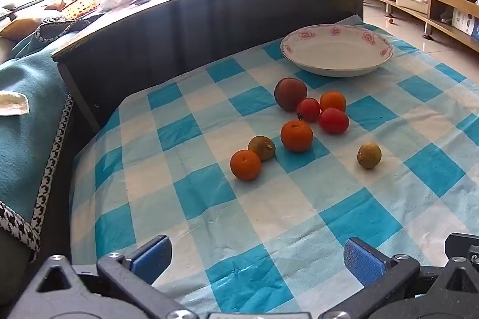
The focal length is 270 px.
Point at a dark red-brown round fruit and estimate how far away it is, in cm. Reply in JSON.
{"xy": [290, 94], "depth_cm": 31.2}
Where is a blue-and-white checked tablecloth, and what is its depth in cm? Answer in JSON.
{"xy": [256, 214], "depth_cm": 24.2}
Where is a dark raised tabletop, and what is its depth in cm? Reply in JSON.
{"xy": [202, 22], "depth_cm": 40.6}
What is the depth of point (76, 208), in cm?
30.1
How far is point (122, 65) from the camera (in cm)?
42.0
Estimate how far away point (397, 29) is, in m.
1.20
